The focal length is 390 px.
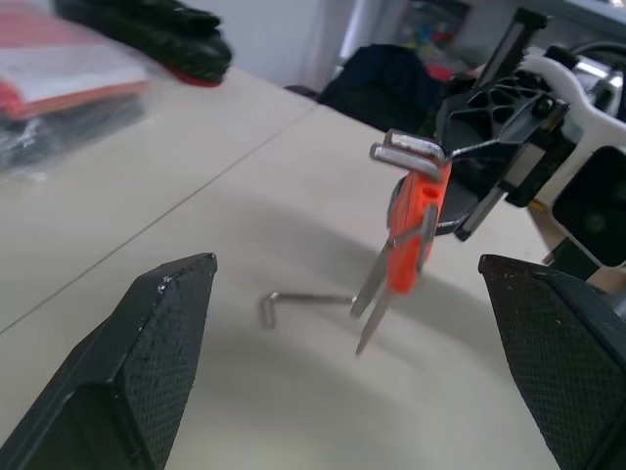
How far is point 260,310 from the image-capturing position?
0.232m

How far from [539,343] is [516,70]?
116 millimetres

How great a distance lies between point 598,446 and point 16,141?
1.000ft

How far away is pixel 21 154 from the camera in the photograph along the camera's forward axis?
24.3 cm

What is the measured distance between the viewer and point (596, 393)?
0.198 ft

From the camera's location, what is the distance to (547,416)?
72 millimetres

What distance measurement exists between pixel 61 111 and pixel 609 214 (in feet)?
1.045

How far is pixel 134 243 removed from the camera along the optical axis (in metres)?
0.242

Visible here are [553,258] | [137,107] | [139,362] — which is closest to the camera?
[139,362]

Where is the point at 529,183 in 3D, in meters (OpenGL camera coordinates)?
(0.090, 0.023, -0.159)

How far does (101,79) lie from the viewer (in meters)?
0.293

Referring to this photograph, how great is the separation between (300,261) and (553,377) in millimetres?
220

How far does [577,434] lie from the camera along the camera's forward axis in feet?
0.210

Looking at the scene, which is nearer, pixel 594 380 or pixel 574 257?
pixel 594 380

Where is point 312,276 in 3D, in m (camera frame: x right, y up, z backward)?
(-0.001, -0.027, -0.274)

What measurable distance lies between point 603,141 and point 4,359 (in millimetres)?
256

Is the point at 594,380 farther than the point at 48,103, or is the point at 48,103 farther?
the point at 48,103

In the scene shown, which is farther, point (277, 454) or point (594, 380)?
point (277, 454)

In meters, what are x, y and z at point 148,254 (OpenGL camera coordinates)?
(-0.104, -0.010, -0.239)

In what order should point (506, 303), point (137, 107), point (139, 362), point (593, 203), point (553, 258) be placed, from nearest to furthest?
point (139, 362), point (506, 303), point (593, 203), point (553, 258), point (137, 107)

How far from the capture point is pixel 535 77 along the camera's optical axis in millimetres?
147

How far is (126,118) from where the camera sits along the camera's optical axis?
13.76 inches

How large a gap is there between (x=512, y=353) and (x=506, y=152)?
0.060 meters
